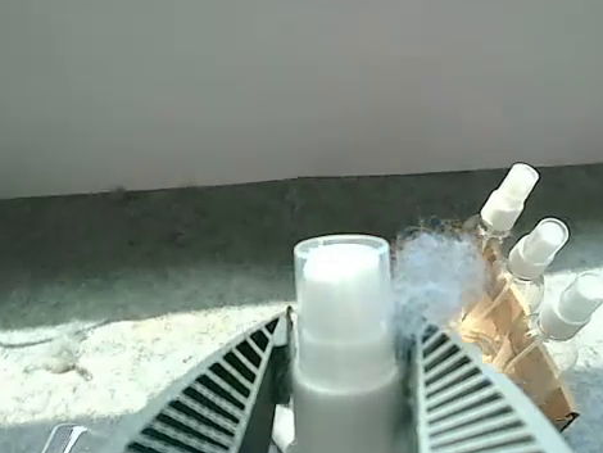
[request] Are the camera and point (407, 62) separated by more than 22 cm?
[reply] Yes
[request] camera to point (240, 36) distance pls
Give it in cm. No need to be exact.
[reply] 44 cm
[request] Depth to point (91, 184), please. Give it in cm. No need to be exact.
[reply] 52 cm
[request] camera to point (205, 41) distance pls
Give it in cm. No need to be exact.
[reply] 44 cm
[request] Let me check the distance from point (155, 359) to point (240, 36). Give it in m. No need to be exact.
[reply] 0.25 m
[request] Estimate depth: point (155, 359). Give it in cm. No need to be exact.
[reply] 41 cm
